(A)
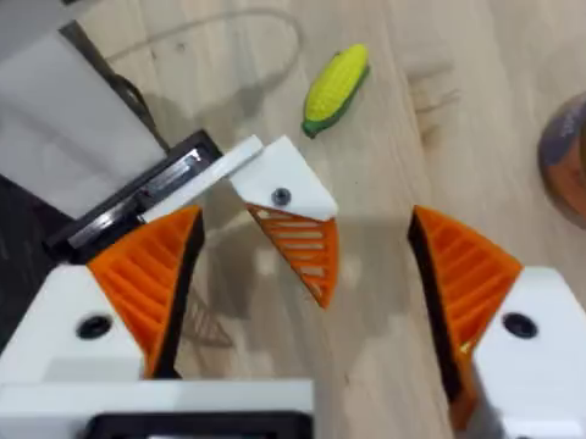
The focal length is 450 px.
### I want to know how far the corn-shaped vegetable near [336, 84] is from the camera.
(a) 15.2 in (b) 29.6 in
a

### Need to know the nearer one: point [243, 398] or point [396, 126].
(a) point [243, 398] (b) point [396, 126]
a

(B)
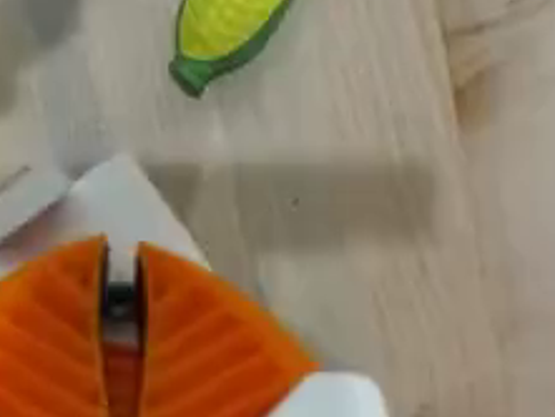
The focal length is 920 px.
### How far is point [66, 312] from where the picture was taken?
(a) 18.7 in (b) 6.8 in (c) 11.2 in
b

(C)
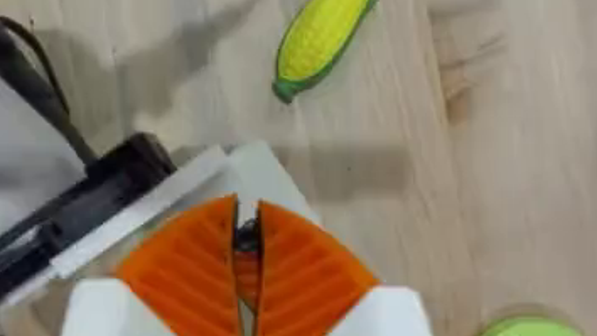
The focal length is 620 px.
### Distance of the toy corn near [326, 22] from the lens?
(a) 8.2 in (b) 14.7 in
b

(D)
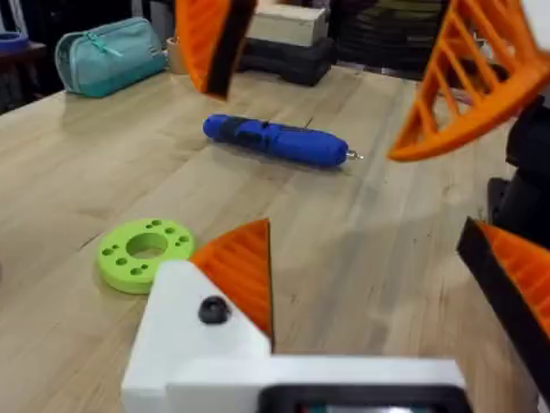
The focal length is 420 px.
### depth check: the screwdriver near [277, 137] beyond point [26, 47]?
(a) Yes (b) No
b

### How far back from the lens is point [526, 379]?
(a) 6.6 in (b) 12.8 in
b

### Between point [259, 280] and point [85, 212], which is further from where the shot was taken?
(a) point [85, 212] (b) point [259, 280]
a

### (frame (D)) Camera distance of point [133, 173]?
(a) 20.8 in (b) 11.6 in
a

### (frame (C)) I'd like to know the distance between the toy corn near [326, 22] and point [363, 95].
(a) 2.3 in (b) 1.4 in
a

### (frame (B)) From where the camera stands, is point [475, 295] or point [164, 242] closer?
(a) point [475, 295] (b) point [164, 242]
b

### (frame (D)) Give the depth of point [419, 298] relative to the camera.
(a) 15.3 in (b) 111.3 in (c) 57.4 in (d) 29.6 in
a

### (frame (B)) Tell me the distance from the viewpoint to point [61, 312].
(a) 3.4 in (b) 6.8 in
b

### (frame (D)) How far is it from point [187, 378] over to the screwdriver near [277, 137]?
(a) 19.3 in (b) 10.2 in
a

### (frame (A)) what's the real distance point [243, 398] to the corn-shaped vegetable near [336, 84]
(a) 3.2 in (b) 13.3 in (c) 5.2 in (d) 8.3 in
b

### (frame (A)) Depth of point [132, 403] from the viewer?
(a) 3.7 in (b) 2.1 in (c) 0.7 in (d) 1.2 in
a

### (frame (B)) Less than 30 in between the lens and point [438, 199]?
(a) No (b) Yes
b

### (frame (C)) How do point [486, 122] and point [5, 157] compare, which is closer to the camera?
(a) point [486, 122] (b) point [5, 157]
b

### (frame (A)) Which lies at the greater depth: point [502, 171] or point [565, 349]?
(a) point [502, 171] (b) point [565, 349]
a

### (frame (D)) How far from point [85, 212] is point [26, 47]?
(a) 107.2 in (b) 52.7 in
b

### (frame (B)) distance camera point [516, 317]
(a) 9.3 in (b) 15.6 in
b

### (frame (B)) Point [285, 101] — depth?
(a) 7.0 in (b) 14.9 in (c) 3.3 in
b

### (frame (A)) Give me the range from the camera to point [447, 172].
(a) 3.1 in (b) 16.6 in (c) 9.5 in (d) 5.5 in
b

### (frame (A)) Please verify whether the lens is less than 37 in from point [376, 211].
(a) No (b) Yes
b

